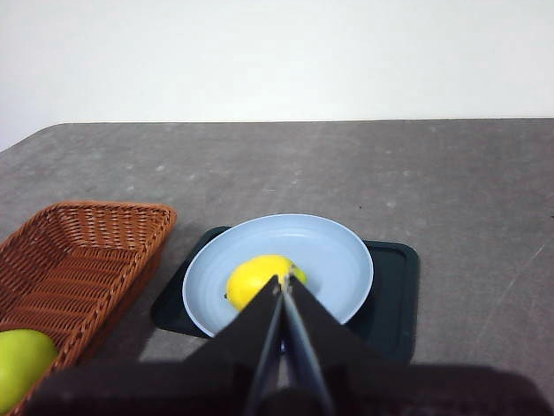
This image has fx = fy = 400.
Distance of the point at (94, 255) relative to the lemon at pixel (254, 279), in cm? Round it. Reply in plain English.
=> Straight-line distance, the lemon at pixel (254, 279) to the point at (94, 255): 25 centimeters.
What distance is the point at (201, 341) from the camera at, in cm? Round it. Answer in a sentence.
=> The camera is separated from the point at (201, 341) by 39 centimeters.
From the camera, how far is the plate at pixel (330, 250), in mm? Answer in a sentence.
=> Seen from the camera, the plate at pixel (330, 250) lies at a depth of 449 millimeters.
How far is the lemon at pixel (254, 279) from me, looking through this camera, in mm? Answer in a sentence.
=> Seen from the camera, the lemon at pixel (254, 279) lies at a depth of 371 millimeters.
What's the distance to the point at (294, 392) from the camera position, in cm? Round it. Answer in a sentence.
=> The camera is separated from the point at (294, 392) by 8 centimeters.
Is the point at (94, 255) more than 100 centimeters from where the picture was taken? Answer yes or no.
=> no
